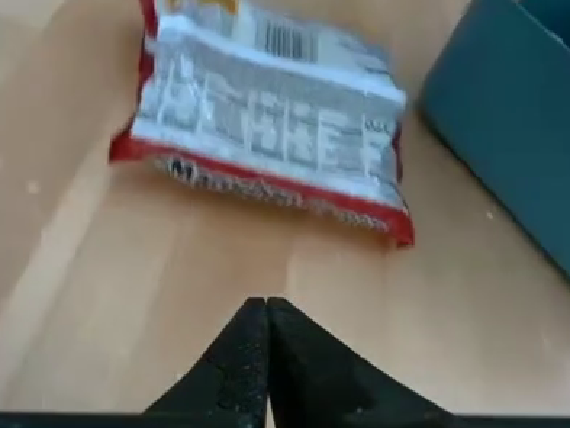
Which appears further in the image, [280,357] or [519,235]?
[519,235]

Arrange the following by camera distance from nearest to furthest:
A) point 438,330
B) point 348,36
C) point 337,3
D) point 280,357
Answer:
1. point 280,357
2. point 438,330
3. point 348,36
4. point 337,3

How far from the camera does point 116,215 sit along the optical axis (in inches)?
7.09

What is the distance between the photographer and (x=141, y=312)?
6.40 inches

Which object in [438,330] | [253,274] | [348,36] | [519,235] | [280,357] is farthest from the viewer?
[519,235]

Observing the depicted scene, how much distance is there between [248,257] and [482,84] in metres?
0.160

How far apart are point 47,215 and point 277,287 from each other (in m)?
0.095

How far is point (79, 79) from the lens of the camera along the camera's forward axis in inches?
8.33

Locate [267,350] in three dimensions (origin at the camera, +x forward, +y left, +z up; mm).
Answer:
(78, 3, -23)

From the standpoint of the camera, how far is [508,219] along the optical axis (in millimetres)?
282

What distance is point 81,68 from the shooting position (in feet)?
0.709

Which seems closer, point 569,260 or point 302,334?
point 302,334

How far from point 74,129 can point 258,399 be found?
0.171 meters

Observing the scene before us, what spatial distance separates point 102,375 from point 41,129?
0.107m

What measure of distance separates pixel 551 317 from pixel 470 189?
7.8cm

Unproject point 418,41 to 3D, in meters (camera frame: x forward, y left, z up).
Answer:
(0.362, -0.095, 0.125)

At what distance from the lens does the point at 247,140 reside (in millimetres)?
193

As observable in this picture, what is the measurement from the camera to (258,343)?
0.080 m

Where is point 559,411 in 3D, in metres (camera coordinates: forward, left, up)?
(0.218, -0.118, -0.086)

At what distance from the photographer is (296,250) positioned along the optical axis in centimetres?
20.8

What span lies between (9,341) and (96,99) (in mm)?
118

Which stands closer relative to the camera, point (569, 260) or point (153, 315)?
point (153, 315)

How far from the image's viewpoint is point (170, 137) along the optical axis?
0.588ft
